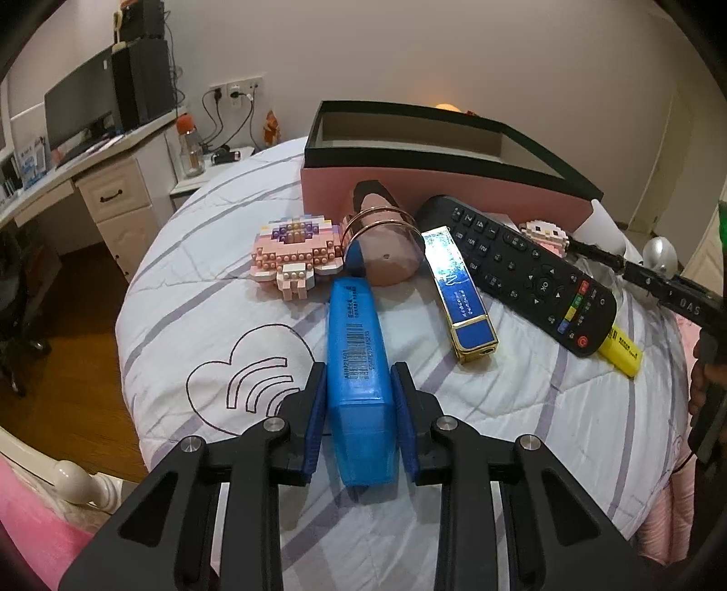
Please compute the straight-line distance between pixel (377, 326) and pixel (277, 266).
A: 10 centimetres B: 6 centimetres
B
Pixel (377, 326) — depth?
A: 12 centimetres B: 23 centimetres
A
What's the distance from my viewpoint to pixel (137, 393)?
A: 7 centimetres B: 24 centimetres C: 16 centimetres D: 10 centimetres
D
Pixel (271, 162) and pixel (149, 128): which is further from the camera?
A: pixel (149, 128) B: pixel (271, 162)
A
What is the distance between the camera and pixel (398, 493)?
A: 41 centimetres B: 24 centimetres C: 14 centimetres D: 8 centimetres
D
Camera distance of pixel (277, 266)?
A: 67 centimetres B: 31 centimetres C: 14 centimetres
C
